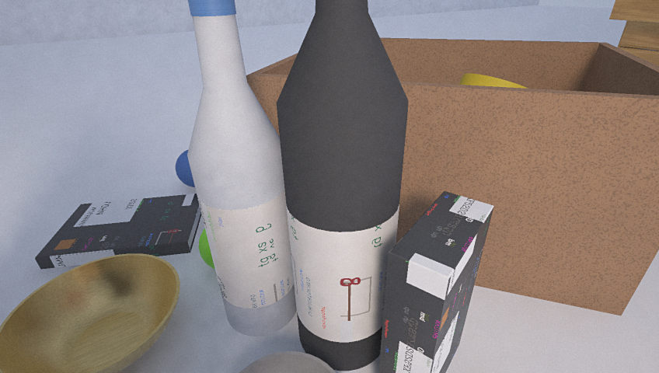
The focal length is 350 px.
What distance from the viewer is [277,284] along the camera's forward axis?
0.327 m

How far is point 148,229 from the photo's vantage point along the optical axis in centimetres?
47.7

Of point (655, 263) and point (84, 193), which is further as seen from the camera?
point (84, 193)

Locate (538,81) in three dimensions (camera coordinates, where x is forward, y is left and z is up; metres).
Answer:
(0.536, -0.317, 0.159)

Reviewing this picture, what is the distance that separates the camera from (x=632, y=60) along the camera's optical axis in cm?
39.0

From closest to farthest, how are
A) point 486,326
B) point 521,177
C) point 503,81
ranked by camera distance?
point 521,177, point 486,326, point 503,81

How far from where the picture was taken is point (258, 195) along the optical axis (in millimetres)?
275

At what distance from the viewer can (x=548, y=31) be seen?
7.410 ft

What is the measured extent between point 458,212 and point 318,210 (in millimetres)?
100

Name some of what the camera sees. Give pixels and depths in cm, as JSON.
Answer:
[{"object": "bowl", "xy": [91, 317], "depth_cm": 36.7}, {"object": "bottle", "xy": [239, 180], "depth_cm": 26.3}, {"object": "book", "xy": [124, 230], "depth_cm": 47.6}, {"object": "box", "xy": [432, 285], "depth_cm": 20.5}]

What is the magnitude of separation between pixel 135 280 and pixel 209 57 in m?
0.276

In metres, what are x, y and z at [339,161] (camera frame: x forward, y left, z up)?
(0.212, -0.006, 0.015)

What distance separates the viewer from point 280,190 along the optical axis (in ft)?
0.959

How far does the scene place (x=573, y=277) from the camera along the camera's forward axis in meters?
0.357

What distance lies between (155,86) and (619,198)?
4.311ft

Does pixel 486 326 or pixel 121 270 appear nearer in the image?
pixel 486 326

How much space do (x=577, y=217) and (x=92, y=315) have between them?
0.491 metres

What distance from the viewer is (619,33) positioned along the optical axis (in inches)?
83.71
